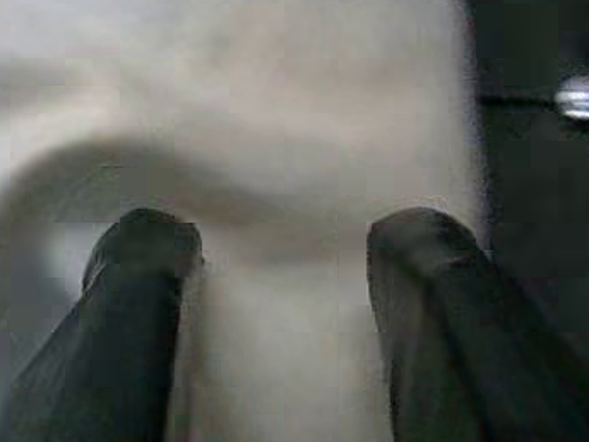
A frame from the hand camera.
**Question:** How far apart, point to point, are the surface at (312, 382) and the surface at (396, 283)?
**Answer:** around 1 inch

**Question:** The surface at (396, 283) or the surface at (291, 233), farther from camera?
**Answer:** the surface at (291, 233)

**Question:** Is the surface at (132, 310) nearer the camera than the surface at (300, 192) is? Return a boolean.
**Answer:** true

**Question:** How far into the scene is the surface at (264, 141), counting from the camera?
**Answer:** around 4 inches

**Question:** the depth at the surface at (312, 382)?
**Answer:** around 4 inches

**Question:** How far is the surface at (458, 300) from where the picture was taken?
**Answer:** around 3 inches

